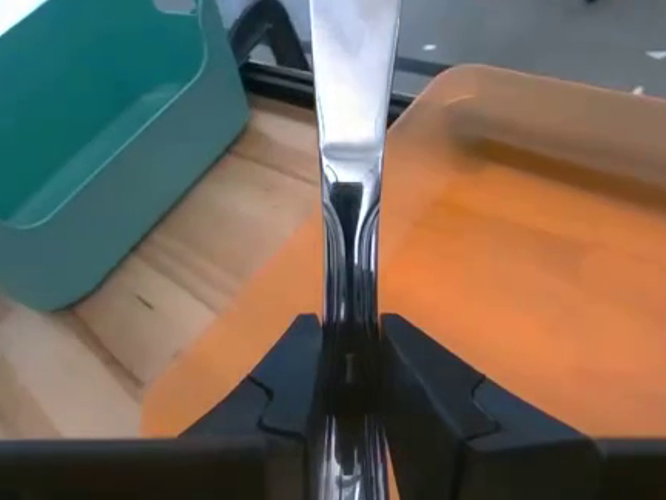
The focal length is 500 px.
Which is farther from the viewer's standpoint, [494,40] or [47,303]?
[494,40]

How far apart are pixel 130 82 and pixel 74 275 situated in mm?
233

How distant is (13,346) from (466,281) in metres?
0.318

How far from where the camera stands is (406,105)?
0.353 meters

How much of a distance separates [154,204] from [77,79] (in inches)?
7.08

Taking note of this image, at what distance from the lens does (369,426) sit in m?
0.098

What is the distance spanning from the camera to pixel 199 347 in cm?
22.3

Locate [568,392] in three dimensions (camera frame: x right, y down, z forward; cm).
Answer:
(10.6, 6.5, 23.1)

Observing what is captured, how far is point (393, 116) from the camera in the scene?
351mm

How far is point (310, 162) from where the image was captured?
0.375 metres

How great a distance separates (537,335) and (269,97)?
11.93 inches

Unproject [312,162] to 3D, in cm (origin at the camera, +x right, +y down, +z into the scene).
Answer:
(-1.6, -6.5, 37.5)

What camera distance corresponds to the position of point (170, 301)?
13.11 inches

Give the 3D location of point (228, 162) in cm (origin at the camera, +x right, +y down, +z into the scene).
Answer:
(-8.5, -7.1, 40.4)

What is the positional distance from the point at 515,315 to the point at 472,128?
11.7 centimetres

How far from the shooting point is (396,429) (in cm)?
8.9

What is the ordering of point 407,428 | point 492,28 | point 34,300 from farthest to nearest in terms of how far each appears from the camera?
point 492,28, point 34,300, point 407,428

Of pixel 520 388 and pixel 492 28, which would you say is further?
pixel 492 28

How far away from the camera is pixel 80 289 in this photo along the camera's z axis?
0.348m

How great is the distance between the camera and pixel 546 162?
0.965 feet

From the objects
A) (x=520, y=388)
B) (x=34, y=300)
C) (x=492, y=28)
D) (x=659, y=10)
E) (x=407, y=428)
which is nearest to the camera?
(x=407, y=428)

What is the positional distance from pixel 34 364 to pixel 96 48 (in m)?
0.292

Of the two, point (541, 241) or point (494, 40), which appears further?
point (494, 40)
